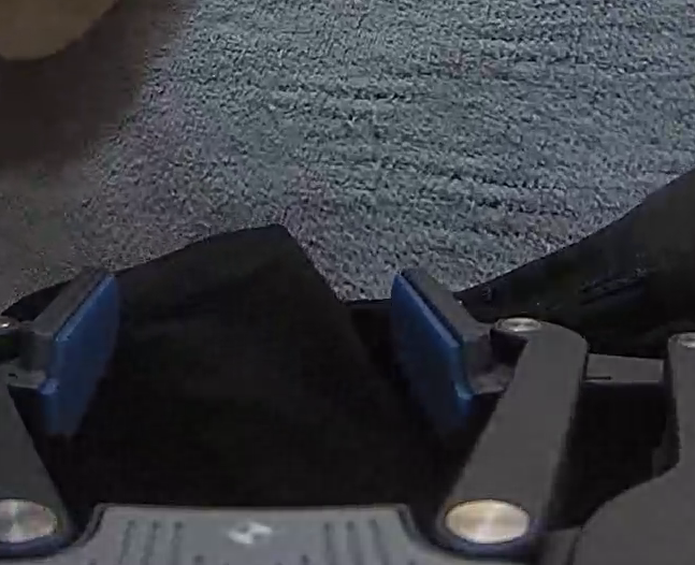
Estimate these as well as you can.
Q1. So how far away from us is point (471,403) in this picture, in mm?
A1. 99 mm

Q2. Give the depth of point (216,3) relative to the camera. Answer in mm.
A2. 230 mm

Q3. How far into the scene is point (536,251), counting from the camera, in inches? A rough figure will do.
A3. 7 in

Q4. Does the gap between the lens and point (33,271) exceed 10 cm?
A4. Yes

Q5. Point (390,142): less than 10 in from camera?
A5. Yes

